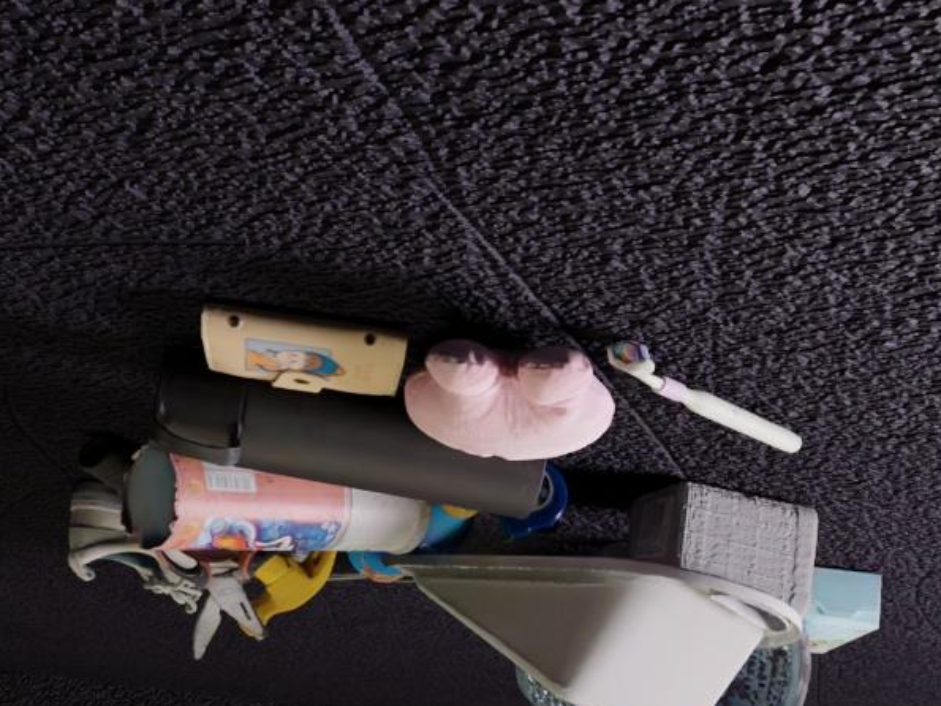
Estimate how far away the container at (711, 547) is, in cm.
107.9
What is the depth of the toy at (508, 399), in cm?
81.5
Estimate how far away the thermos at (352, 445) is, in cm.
90.1
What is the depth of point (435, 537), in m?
1.09
